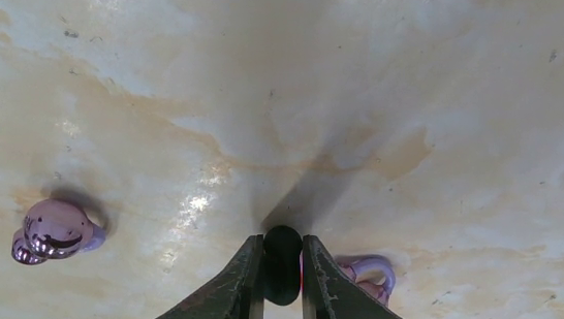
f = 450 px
(1) the camera and the spot at pixel x=272, y=314 more than 100 millimeters apart? Reply YES or NO.
Solution: YES
(2) depth from camera for the spot at pixel x=211, y=58
Answer in mm.
Solution: Maybe 109 millimeters.
(3) Estimate the camera's range to the spot at pixel x=305, y=244. Answer in mm.
Solution: It's 132 millimeters away.
(4) What depth does the camera see the spot at pixel x=274, y=57 at in mm?
Solution: Maybe 109 millimeters.
(5) If you measured straight from the spot at pixel x=305, y=244 to the spot at pixel x=211, y=58 with a ruler, what would you get in mm?
Solution: Straight line: 59 millimeters.
(6) Of the two, the spot at pixel x=184, y=295 and the spot at pixel x=336, y=145, which is closest to the camera?
Solution: Pretty sure it's the spot at pixel x=336, y=145.
(7) how far is the spot at pixel x=184, y=295 from the spot at pixel x=272, y=314 in real life
Answer in mm.
Solution: Just about 39 millimeters.
